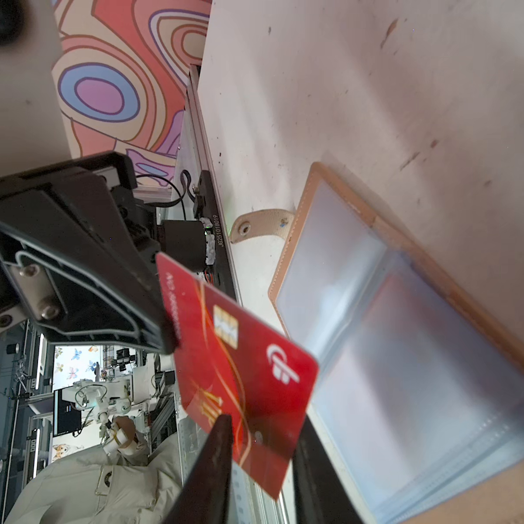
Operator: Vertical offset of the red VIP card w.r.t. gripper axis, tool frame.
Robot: Up by 2.4 centimeters.
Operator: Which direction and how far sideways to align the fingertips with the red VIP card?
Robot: Left by 0.3 centimeters.
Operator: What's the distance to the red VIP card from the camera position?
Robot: 8.3 centimeters.
